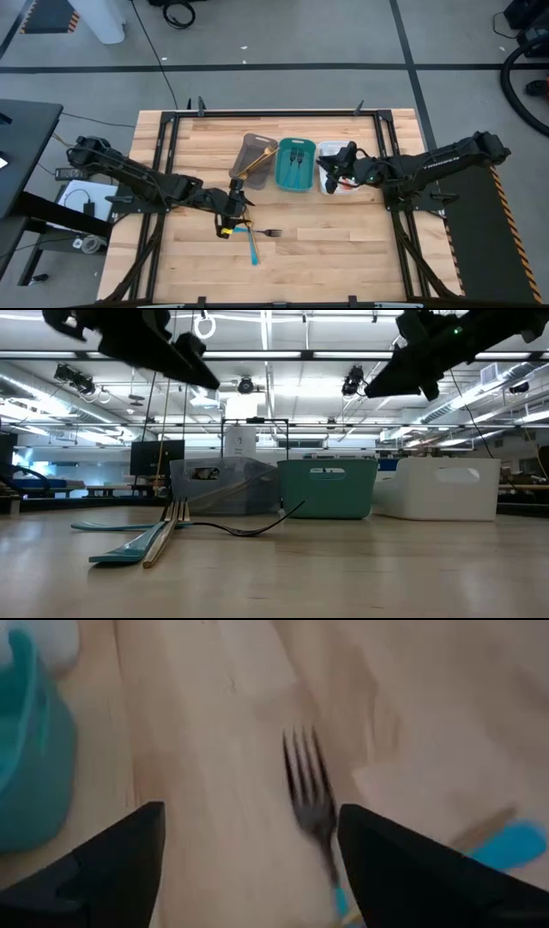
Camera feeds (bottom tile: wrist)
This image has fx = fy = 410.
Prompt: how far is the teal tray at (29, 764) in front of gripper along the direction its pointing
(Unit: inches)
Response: 4.4 inches in the pointing direction.

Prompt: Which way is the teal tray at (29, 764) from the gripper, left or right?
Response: left

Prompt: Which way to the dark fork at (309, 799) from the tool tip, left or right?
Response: right

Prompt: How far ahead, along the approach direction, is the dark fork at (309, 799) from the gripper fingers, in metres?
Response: About 0.132 metres along the axis.

